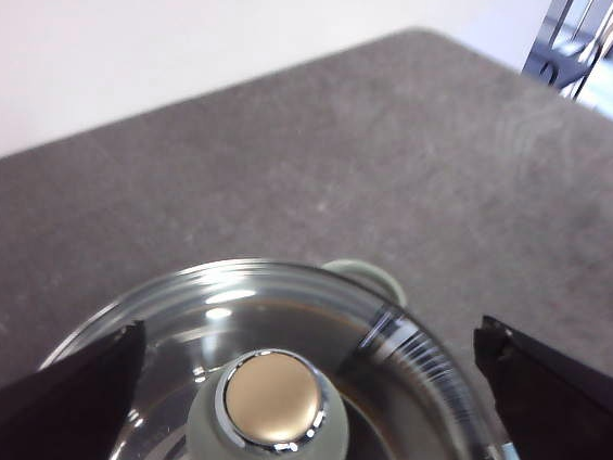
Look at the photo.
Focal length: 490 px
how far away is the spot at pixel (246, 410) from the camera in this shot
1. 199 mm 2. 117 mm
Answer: 1. 199 mm
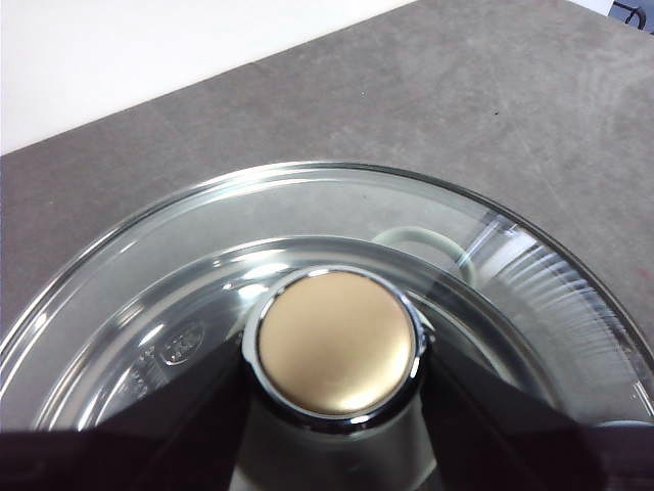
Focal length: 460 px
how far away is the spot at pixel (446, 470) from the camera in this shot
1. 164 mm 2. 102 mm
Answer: 2. 102 mm
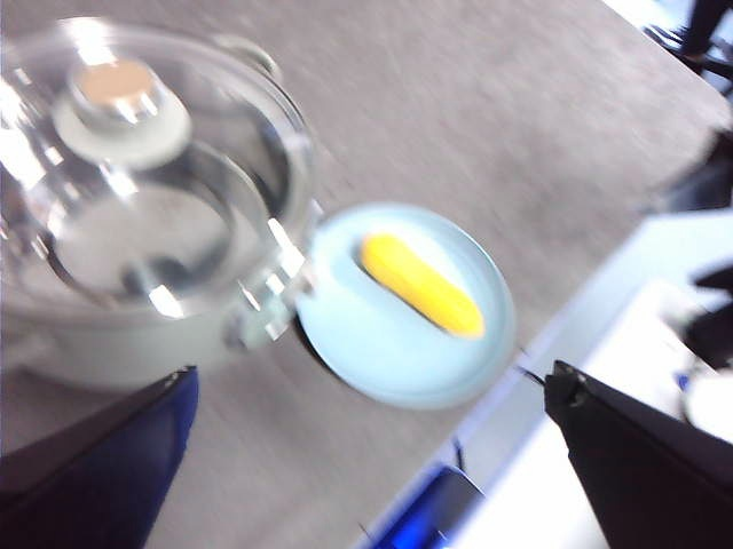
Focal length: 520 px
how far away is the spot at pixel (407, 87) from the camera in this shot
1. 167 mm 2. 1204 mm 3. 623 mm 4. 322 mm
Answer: 3. 623 mm
